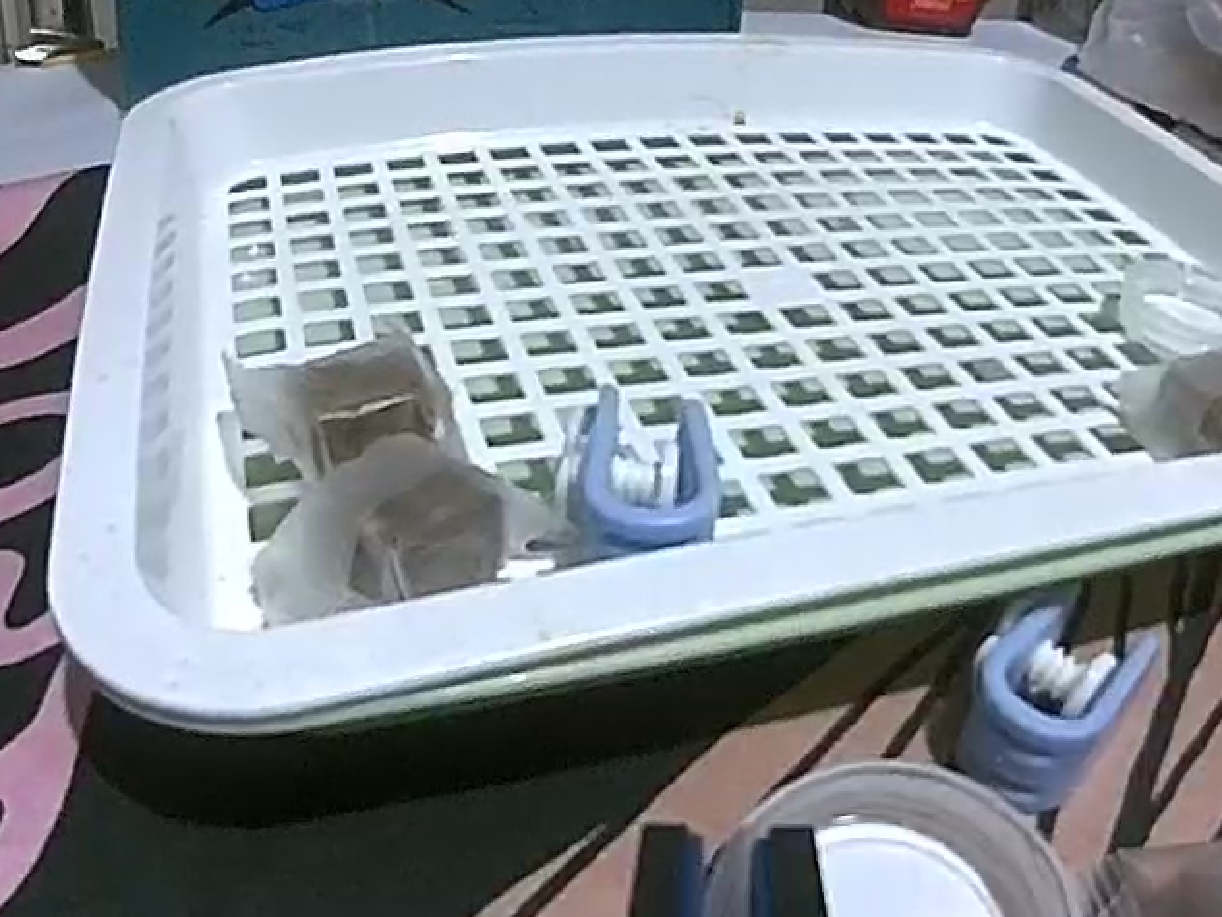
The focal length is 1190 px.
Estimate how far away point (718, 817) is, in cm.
18.0
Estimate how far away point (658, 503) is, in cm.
19.7
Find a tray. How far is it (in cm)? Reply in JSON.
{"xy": [876, 252], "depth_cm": 31.3}
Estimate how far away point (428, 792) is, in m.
0.177
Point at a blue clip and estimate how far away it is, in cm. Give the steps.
Pixel: (1027, 741)
Endpoints: (979, 651), (1107, 733)
Size in the image = √((1107 - 979)² + (733 - 651)²) = 152 px
Physical size ≈ 2.4 cm
Distance from the camera = focal length · physical size / size in the image = 1190 · 2.4 / 152 = 18.8 cm
